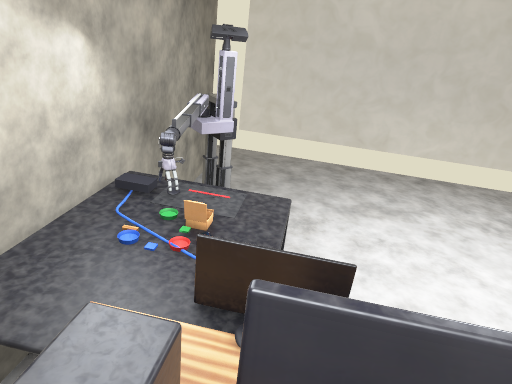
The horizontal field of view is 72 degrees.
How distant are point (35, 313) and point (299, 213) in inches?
116.67

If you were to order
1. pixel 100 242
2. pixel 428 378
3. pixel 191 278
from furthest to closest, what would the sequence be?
pixel 100 242, pixel 191 278, pixel 428 378

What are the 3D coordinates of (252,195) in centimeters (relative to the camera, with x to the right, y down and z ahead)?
(-2.5, 2.5, 253.5)

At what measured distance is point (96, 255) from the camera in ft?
5.63

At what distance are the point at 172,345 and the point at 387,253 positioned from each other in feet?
9.81

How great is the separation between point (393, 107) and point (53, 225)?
5.95 meters

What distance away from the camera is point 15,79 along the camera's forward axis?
63.76 inches

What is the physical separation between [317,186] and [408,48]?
3148 millimetres

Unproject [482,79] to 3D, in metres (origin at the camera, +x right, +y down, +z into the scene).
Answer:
(3.800, -1.887, 5.931)

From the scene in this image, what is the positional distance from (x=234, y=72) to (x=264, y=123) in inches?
170.99

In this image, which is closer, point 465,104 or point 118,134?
point 118,134

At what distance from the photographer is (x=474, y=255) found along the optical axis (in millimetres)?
3557

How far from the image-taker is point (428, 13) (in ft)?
18.74

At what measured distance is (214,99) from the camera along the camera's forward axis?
285.3cm

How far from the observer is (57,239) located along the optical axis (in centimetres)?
180.2

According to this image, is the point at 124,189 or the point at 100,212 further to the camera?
the point at 124,189

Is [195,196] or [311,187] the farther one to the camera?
[311,187]

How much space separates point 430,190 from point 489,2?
124.62 inches

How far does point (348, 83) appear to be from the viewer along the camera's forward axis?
20.821ft

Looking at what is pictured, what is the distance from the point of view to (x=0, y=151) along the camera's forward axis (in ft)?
5.27

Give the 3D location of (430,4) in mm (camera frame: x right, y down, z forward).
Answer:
(2794, -3002, 5659)

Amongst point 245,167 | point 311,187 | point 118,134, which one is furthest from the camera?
point 245,167

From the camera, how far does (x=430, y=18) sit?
573.3 centimetres
